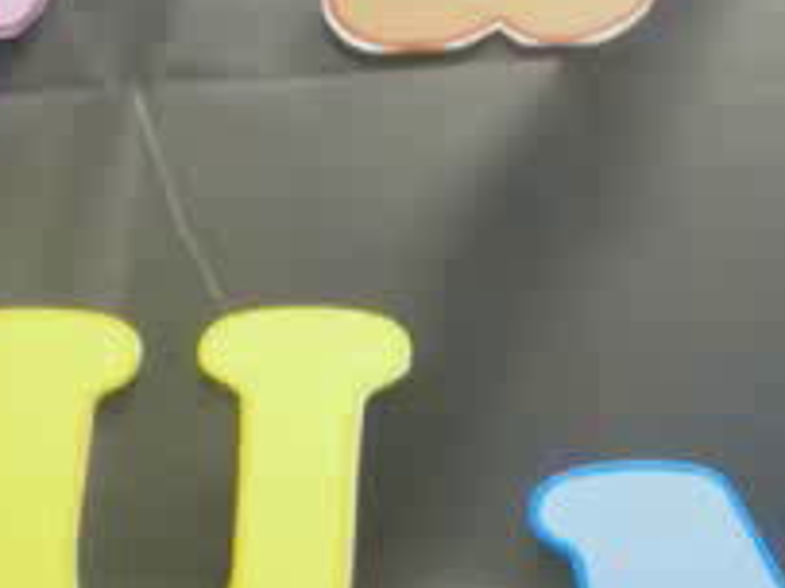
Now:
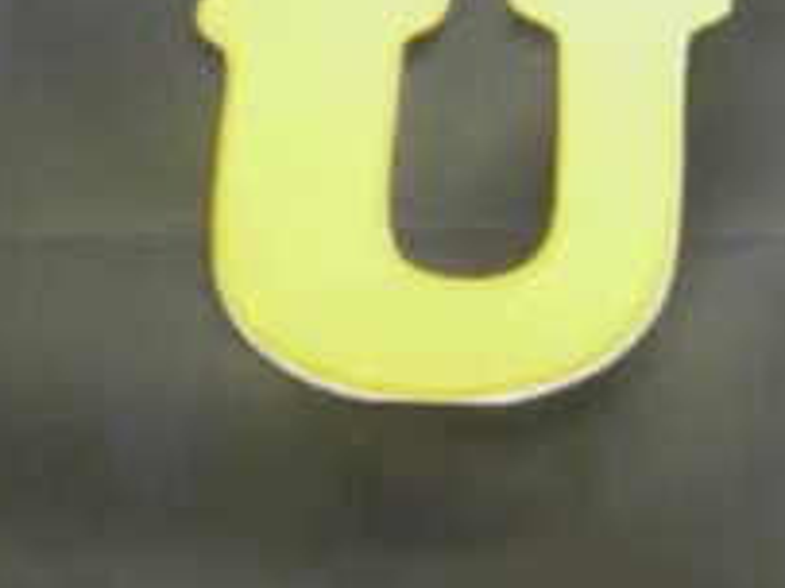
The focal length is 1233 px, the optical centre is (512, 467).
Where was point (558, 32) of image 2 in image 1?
[242, 393]
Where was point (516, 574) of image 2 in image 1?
out of view
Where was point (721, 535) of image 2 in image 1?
out of view
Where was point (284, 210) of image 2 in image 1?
out of view
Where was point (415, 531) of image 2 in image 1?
out of view
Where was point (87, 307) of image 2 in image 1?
out of view
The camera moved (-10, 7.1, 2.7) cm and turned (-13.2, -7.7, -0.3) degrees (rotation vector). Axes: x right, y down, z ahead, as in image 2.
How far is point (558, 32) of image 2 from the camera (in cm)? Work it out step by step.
Match in image 1: (242, 393)
Lens distortion: too large to triangulate
Estimated depth ≈ 76.5 cm
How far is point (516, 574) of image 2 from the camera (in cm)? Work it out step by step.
Match in image 1: out of view, so can't triangulate
Estimated depth ≈ 79.9 cm
